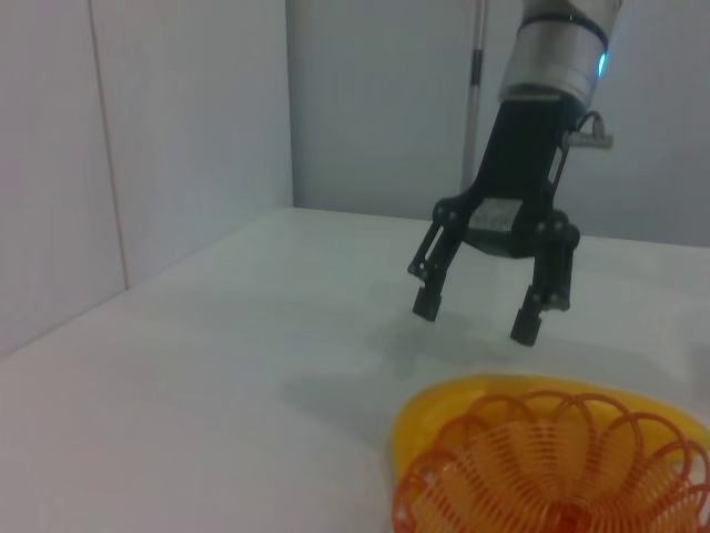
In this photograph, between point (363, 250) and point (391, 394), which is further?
point (363, 250)

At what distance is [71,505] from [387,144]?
0.632 m

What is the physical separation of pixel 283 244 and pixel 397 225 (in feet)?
0.509

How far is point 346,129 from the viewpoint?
2.950ft

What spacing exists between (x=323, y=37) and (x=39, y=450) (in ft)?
2.083

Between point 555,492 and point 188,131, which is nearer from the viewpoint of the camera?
point 555,492

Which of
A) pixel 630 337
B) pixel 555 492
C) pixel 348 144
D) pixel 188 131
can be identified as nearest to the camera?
pixel 555 492

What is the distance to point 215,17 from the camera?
2.365ft

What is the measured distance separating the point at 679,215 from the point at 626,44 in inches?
8.11

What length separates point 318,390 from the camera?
1.534ft

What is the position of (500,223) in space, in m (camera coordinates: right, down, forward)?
(0.093, -0.028, 0.411)

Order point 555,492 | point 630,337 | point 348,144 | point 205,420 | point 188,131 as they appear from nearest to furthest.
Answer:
point 555,492
point 205,420
point 630,337
point 188,131
point 348,144

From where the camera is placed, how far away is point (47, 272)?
0.544 meters

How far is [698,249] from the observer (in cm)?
74.5

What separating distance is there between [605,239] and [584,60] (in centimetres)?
39.4

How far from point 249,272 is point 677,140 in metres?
0.502

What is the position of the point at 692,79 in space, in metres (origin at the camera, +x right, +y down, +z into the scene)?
(0.377, -0.208, 0.746)

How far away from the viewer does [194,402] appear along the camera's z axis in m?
0.454

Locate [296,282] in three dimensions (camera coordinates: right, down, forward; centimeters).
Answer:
(-5.0, 1.3, 66.0)

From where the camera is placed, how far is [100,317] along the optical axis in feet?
1.926

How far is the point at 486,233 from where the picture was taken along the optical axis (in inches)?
16.41

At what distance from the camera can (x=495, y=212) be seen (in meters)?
0.416
